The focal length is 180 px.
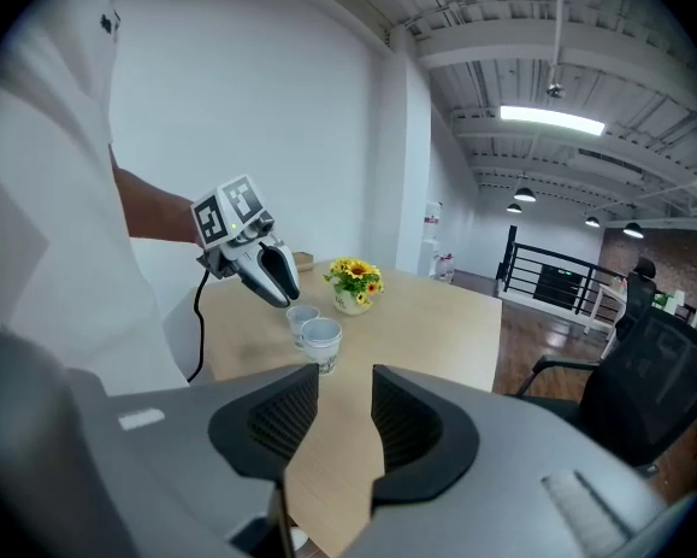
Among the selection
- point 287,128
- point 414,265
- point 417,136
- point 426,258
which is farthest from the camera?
point 426,258

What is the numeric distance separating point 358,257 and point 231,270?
1.240 metres

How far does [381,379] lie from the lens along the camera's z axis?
0.096 metres

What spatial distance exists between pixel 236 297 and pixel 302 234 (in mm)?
545

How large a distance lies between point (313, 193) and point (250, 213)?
2.909 feet

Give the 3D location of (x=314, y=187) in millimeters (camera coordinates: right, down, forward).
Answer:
(-197, -540, 996)

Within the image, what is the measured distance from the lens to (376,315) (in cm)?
58.3

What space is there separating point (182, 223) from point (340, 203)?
3.478ft

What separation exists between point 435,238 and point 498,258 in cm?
388.3

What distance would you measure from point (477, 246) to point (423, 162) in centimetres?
448.5

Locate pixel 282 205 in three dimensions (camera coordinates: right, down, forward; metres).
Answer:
(-0.348, -0.388, 0.888)

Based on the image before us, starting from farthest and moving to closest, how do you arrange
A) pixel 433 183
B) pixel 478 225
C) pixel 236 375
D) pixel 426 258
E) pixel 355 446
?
pixel 478 225 > pixel 433 183 > pixel 426 258 > pixel 236 375 > pixel 355 446

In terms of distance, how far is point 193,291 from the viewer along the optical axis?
0.649 m

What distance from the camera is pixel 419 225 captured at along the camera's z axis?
1599 millimetres

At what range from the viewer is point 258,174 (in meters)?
0.744

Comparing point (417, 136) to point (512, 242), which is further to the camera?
point (512, 242)

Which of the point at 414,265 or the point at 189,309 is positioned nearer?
the point at 189,309

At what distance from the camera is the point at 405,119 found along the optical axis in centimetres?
106.9

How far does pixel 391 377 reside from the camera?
90mm

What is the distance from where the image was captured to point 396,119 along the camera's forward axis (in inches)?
43.30

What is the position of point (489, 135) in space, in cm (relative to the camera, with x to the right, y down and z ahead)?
(227.9, -229.8, 203.7)

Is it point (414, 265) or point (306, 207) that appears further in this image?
point (414, 265)

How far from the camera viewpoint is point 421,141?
1277mm
